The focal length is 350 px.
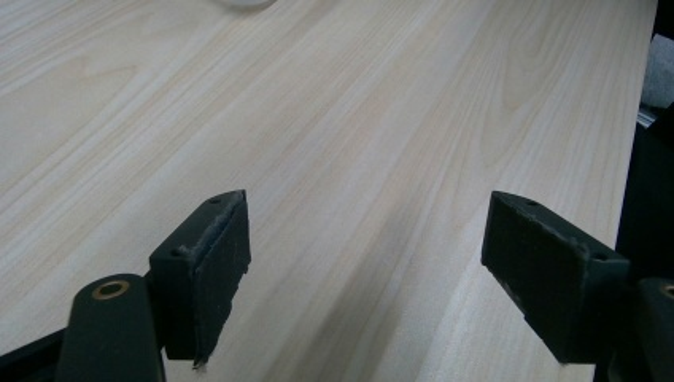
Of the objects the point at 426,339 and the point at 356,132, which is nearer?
the point at 426,339

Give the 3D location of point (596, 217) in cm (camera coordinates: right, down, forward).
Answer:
(12.4, 1.2, 16.3)

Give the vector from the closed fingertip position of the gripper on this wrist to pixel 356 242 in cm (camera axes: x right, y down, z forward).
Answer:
(-0.2, 1.3, 2.7)

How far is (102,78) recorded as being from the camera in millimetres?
158

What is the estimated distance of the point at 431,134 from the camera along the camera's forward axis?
171mm

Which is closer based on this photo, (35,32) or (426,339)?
(426,339)

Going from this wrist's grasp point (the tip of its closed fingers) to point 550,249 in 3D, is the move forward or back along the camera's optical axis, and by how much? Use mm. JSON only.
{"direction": "back", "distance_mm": 39}

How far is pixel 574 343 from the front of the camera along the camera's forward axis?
0.069m

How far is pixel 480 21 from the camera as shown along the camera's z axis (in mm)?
217

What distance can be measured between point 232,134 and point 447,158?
0.101m

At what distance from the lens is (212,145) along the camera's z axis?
0.495 feet

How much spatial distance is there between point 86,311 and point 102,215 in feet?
0.305

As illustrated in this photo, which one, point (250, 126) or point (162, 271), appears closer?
point (162, 271)

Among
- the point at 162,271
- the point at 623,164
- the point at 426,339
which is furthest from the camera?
the point at 623,164

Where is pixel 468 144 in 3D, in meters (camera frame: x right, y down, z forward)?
(0.065, -0.024, 0.172)

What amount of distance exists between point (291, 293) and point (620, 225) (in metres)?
0.255

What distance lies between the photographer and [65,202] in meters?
0.131

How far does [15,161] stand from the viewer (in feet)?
0.444

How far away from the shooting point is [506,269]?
90 millimetres

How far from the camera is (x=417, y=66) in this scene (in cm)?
19.1

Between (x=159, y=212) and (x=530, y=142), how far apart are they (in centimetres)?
17.8

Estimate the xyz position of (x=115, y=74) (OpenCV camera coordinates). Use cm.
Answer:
(-10.4, -5.5, 16.0)

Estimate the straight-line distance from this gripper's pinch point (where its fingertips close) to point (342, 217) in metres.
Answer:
0.033

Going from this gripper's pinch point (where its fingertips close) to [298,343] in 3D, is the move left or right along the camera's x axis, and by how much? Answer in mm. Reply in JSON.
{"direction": "left", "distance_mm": 23}

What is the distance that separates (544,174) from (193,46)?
0.188m

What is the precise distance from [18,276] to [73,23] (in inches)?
4.95

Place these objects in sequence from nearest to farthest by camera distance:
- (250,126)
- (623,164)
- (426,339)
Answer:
(426,339) < (250,126) < (623,164)
